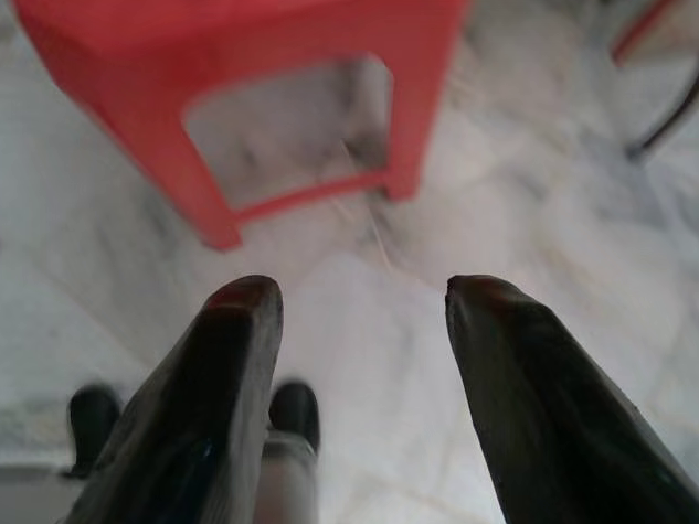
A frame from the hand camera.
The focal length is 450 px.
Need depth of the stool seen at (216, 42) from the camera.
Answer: It's about 23.6 cm away.
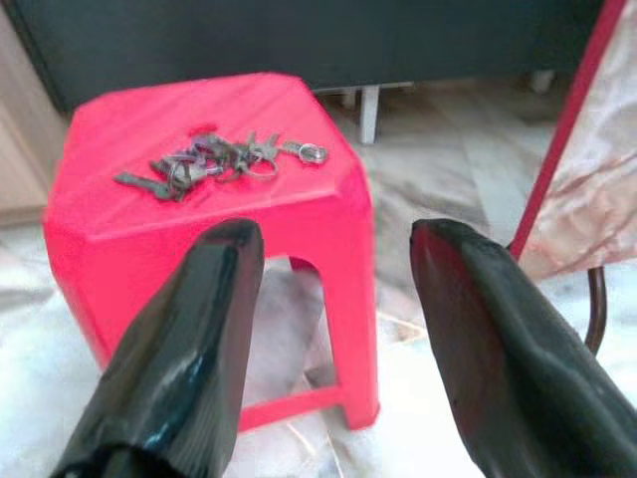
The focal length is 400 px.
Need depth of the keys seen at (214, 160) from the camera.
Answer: It's about 35.8 cm away.
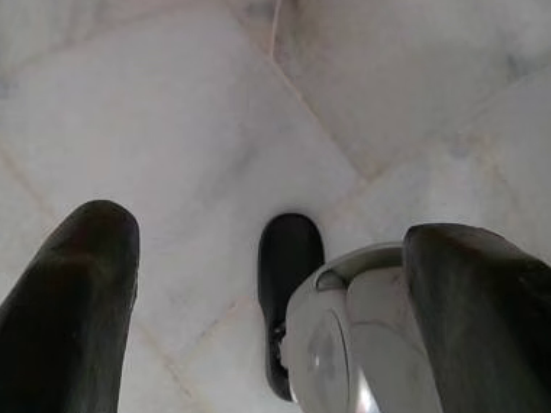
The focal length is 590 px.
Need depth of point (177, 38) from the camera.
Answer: It's about 62.6 cm away.
